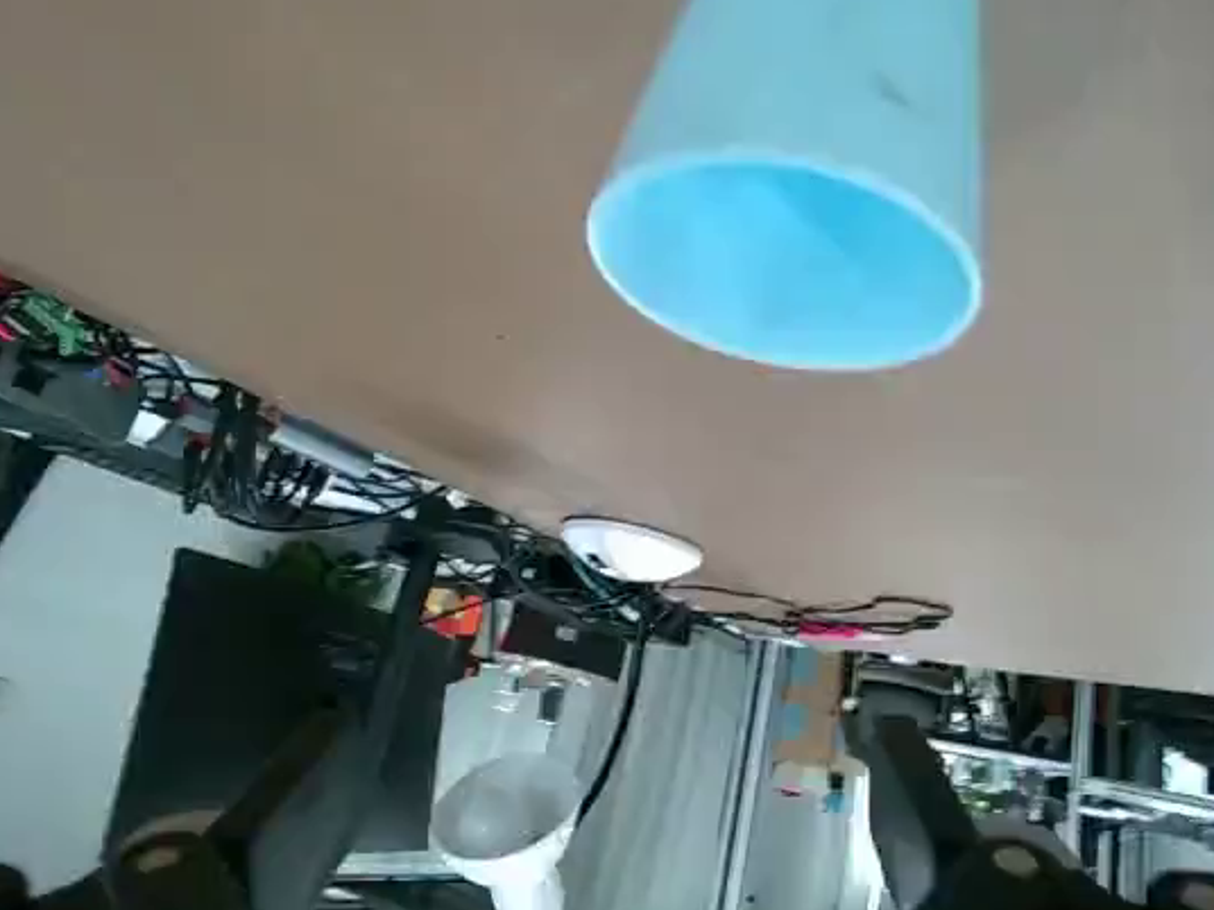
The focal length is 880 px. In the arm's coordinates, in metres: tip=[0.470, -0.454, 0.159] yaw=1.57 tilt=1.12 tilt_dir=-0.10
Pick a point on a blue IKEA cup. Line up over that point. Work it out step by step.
Blue IKEA cup: at (787, 207)
Going straight down, the gripper lands at: (740, 190)
Error right in the picture ≈ 0.010 m
Error up in the picture ≈ -0.006 m
Picture right, in the arm's axes = (cos(yaw), sin(yaw)) = (cos(1.57), sin(1.57)) = (0.001, 1.000)
Picture up, in the arm's axes = (-sin(yaw), cos(yaw)) = (-1.000, 0.001)
Move = error right * picture right + error up * picture up = 0.010 * (0.001, 1.000) + (-0.006) * (-1.000, 0.001) = (0.006, 0.010) m
New position = tip + move = (0.470, -0.454) + (0.006, 0.010) = (0.476, -0.444) m
Distance to move = sqrt(0.006^2 + 0.010^2) = 0.012 m
Lined up before moving (within 0.02 m)? 0.012 < 0.02, so yes
